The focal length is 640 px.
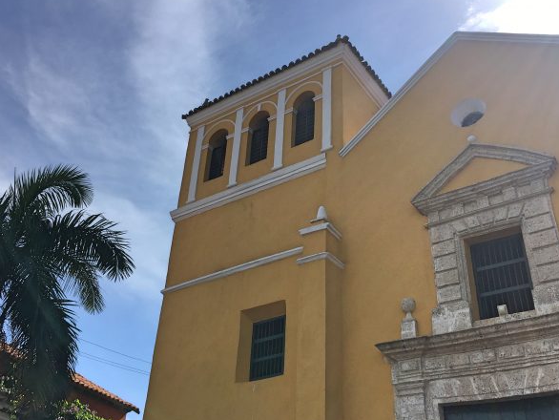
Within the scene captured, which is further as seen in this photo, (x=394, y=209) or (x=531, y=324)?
(x=394, y=209)

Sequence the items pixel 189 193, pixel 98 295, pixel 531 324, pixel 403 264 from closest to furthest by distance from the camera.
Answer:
pixel 531 324 → pixel 403 264 → pixel 98 295 → pixel 189 193

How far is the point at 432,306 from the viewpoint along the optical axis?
900 centimetres

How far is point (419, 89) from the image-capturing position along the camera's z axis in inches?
444

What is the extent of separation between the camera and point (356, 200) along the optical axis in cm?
1091

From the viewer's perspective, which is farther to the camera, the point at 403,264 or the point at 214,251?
the point at 214,251

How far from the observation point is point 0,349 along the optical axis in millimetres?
10372

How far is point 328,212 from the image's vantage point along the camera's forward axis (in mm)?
11149

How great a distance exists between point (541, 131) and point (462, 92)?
169 cm

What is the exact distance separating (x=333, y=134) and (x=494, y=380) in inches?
222

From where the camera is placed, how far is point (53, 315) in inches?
397

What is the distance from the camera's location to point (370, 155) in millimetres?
11236

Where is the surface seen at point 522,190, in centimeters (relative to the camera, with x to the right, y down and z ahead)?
(338, -27, 906)

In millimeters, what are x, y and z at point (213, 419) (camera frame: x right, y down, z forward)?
(-1062, 3355, 10228)

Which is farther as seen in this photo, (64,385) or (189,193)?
(189,193)

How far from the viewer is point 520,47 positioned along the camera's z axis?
10476 mm

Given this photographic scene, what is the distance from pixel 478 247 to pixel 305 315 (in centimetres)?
271

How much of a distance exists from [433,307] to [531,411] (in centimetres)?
184

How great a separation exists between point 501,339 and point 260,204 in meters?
5.45

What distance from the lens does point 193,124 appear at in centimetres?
1500

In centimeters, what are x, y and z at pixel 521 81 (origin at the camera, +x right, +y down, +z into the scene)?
(374, -198, 1011)

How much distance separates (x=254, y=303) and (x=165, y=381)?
86.0 inches

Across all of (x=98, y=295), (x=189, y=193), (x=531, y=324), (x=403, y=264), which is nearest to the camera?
(x=531, y=324)
